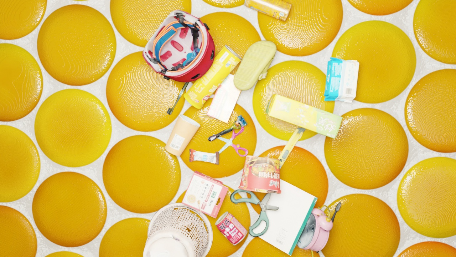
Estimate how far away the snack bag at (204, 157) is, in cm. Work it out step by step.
Opposite edges: (189, 155), (219, 158)
Real size across the view ≈ 10.0 cm
Apparent size = √((219 - 189)² + (158 - 155)²) = 30 px
Focal length ≈ 330 px
Depth = focal length · real size / apparent size = 330 · 10.0 / 30 = 110.0 cm
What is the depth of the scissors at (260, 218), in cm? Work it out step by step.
Opposite edges: (237, 189), (262, 234)
Real size across the view ≈ 17.2 cm
Apparent size = √((262 - 237)² + (234 - 189)²) = 51 px
Depth = focal length · real size / apparent size = 330 · 17.2 / 51 = 111.3 cm
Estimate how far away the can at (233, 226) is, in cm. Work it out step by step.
Opposite edges: (219, 216), (242, 240)
Real size across the view ≈ 10.8 cm
Apparent size = √((242 - 219)² + (240 - 216)²) = 33 px
Depth = focal length · real size / apparent size = 330 · 10.8 / 33 = 108.0 cm
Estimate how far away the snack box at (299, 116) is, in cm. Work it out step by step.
Opposite edges: (268, 103), (339, 128)
Real size across the view ≈ 23.3 cm
Apparent size = √((339 - 268)² + (128 - 103)²) = 75 px
Depth = focal length · real size / apparent size = 330 · 23.3 / 75 = 102.5 cm
